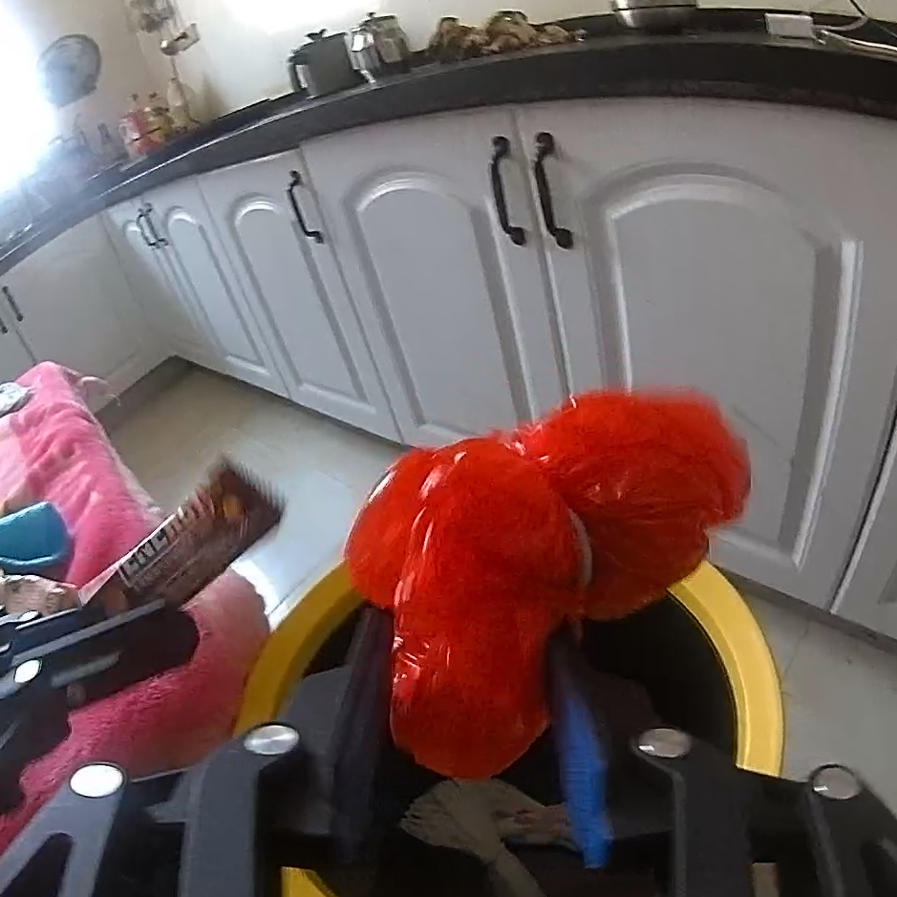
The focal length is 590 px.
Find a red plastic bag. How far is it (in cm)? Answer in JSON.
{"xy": [490, 541], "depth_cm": 11.5}
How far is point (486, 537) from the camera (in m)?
0.115
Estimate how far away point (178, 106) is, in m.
1.591
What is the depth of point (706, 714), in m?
0.281
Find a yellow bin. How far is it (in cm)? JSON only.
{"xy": [750, 692], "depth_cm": 23.6}
